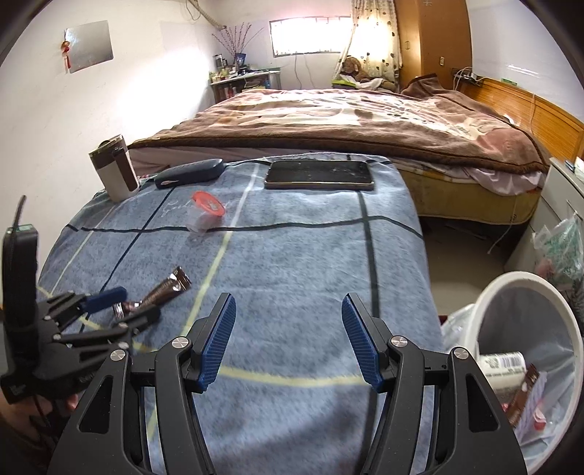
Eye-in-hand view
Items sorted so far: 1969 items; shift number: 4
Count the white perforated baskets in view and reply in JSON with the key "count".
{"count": 1}
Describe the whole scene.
A table covered with a dark blue-grey striped cloth stands in a bedroom, with a few small items on it and a white basket holding packets and other things at the lower right. Black gripper parts reach in from the bottom and the left. Behind the table are a bed with a brown patterned cover, a wooden headboard and a small bright window with a curtain.
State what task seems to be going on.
Small items seem to be getting moved between the table and a white basket.
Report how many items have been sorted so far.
1969 items
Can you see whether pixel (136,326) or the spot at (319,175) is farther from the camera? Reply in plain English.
Of the pair pixel (136,326) and the spot at (319,175), the one farther out is the spot at (319,175).
